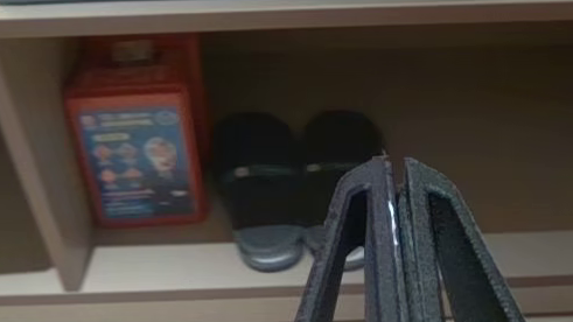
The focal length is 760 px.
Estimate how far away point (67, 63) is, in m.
0.845
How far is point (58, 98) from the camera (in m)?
0.823
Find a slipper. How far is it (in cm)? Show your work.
Position in the image: (256, 166)
Edges: (222, 198), (301, 185)
Span in the image = √((301 - 222)² + (198 - 185)²) = 80 px
Actual span ≈ 9.9 cm
Distance from the camera = focal length × actual span / span in the image = 760 × 9.9 / 80 = 94.0 cm
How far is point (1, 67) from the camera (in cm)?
67.0
